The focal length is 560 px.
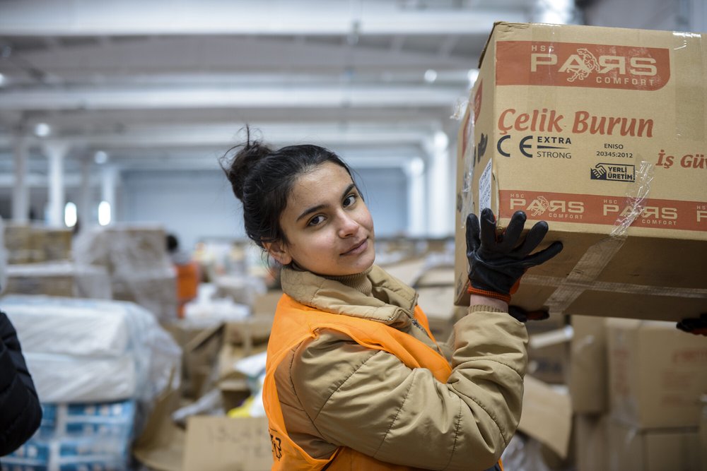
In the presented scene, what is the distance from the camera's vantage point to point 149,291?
4.05m

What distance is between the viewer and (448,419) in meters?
0.95

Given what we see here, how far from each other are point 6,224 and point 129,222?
15.4 m

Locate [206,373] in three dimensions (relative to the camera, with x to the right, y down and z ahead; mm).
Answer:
(-1010, 949, 3822)

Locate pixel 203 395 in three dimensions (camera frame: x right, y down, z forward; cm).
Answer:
(-99, 106, 370)

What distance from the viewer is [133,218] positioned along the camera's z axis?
61.6 feet

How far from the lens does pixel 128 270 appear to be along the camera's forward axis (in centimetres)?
400

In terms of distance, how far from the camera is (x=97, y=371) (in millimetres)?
2363

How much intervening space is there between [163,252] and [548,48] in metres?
3.57

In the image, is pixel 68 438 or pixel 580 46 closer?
pixel 580 46

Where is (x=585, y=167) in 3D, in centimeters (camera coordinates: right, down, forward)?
(43, -13, 102)

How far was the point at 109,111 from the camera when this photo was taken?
34.7ft

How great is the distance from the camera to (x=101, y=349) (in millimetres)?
2371

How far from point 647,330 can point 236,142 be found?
73.4 inches

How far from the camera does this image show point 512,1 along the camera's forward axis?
20.5 feet

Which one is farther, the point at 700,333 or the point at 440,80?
the point at 440,80

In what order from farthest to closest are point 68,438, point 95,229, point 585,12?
point 585,12 > point 95,229 > point 68,438

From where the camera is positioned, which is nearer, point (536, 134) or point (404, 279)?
point (536, 134)

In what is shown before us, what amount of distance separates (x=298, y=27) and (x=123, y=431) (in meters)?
5.14

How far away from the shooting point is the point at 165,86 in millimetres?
9531

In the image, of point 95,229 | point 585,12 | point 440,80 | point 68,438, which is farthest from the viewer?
point 440,80

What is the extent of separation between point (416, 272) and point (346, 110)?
27.6 ft

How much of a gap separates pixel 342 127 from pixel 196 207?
25.7 feet
